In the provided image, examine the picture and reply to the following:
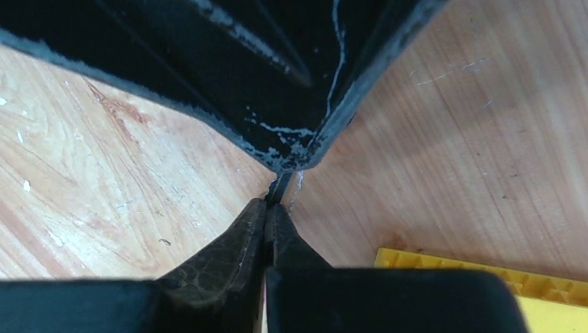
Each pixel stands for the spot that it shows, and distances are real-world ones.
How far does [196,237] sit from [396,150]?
8.4 centimetres

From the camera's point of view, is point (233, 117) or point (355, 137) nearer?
point (233, 117)

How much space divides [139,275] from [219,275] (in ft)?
0.360

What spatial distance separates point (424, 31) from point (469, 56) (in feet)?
0.052

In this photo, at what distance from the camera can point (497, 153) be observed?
0.134m

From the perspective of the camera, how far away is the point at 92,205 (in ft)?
0.521

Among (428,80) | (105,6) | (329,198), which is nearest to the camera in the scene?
(105,6)

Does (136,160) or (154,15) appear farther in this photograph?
(136,160)

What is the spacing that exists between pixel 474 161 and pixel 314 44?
96 mm

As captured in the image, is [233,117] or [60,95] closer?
[233,117]

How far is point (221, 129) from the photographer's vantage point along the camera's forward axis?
0.081 m

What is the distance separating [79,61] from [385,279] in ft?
0.159

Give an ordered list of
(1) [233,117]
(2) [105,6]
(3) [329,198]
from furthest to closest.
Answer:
1. (3) [329,198]
2. (1) [233,117]
3. (2) [105,6]

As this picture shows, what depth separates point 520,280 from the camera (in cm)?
15.0

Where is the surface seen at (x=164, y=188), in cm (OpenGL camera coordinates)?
(-4.9, -0.8, -15.2)

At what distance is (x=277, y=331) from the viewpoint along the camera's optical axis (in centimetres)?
3.2

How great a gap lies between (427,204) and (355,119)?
4.1 cm

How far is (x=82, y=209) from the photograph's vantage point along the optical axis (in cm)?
16.0

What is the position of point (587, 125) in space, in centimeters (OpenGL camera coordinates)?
(9.2, 1.3, -12.7)

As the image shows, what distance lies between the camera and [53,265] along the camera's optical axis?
0.175 m

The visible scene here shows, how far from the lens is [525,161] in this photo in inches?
5.29

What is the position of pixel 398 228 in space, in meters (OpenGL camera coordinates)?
(0.038, -0.023, -0.150)

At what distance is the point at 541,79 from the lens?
122mm
